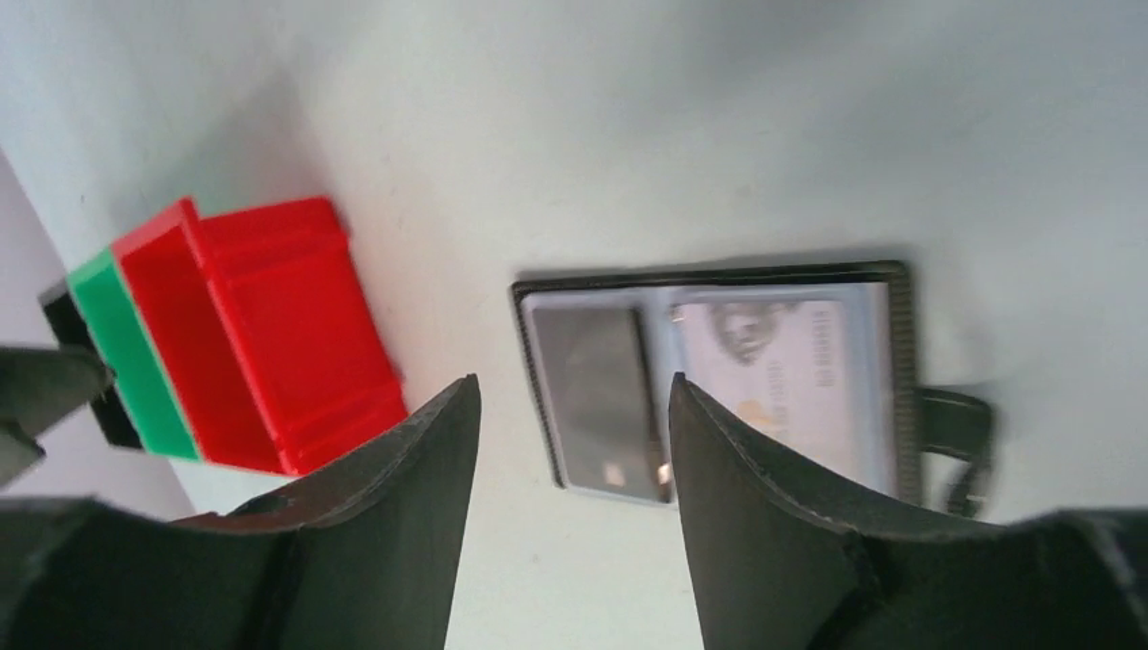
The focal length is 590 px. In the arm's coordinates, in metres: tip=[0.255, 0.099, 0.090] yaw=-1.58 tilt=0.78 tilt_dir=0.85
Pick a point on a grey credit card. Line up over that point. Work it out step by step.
Grey credit card: at (588, 337)
Going straight down, the gripper lands at: (710, 298)
Gap right in the picture ~ -0.052 m
Gap up in the picture ~ -0.028 m
Picture right, in the arm's axes = (cos(yaw), sin(yaw)) = (cos(-1.58), sin(-1.58)) = (-0.009, -1.000)
Picture up, in the arm's axes = (-sin(yaw), cos(yaw)) = (1.000, -0.009)
Move = gap right * picture right + gap up * picture up = -0.052 * (-0.009, -1.000) + (-0.028) * (1.000, -0.009) = (-0.028, 0.052) m
New position = tip + move = (0.255, 0.099) + (-0.028, 0.052) = (0.227, 0.151) m
Length of the move = sqrt((-0.028)**2 + 0.052**2) = 0.059 m
Lined up before the move (within 0.02 m)? 0.059 >= 0.02, so no
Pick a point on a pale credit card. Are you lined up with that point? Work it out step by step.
Pale credit card: at (766, 351)
Going straight down, the gripper lands at: (710, 298)
Gap right in the picture ~ 0.022 m
Gap up in the picture ~ -0.015 m
Picture right, in the arm's axes = (cos(yaw), sin(yaw)) = (cos(-1.58), sin(-1.58)) = (-0.009, -1.000)
Picture up, in the arm's axes = (-sin(yaw), cos(yaw)) = (1.000, -0.009)
Move = gap right * picture right + gap up * picture up = 0.022 * (-0.009, -1.000) + (-0.015) * (1.000, -0.009) = (-0.015, -0.022) m
New position = tip + move = (0.255, 0.099) + (-0.015, -0.022) = (0.240, 0.077) m
Length of the move = sqrt((-0.015)**2 + (-0.022)**2) = 0.027 m
Lined up (within 0.02 m)? 0.027 >= 0.02, so no
